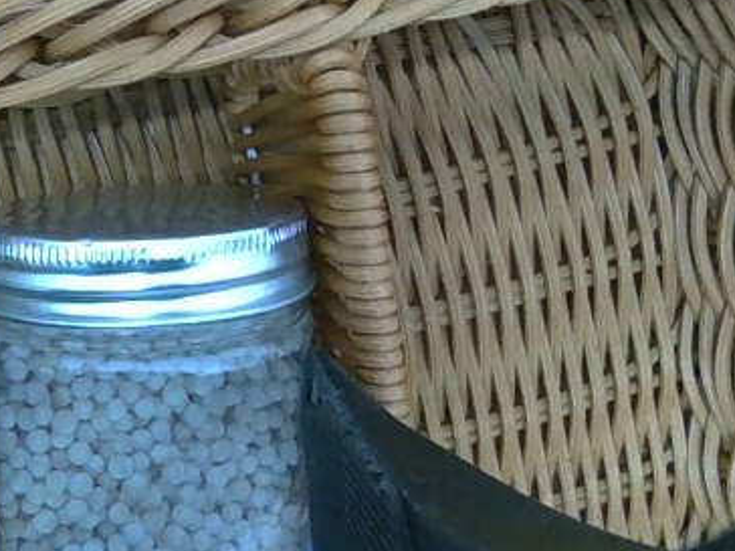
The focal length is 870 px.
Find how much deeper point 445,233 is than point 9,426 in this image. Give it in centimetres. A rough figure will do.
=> 7
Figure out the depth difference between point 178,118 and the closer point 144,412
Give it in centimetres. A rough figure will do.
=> 5
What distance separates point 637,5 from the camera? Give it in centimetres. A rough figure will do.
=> 20
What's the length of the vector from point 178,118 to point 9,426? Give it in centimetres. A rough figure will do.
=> 8
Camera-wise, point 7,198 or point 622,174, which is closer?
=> point 7,198
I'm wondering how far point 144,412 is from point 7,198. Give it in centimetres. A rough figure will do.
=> 7
